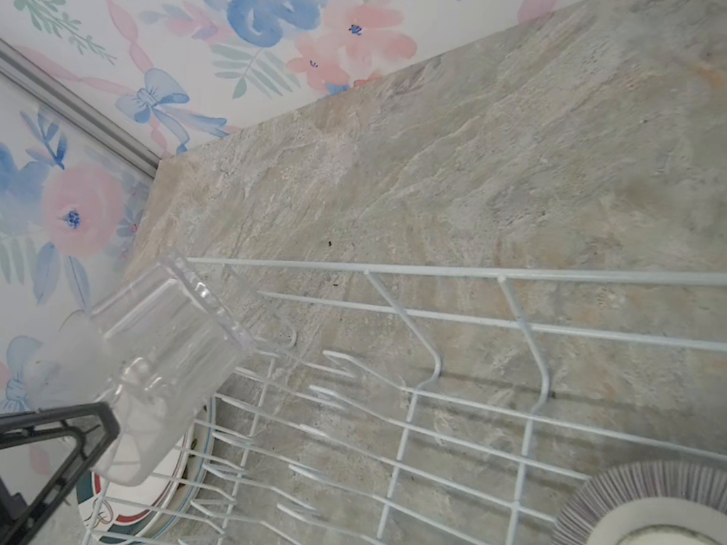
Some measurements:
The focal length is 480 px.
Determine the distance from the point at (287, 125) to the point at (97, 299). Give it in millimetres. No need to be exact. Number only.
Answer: 404
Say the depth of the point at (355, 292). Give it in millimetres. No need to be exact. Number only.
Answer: 448
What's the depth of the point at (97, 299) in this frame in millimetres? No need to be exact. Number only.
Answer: 710
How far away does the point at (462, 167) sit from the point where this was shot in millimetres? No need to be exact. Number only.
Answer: 441
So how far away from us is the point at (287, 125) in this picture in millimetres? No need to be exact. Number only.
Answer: 610
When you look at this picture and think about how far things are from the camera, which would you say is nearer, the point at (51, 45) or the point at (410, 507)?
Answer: point at (410, 507)
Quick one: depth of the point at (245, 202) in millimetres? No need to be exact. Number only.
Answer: 596
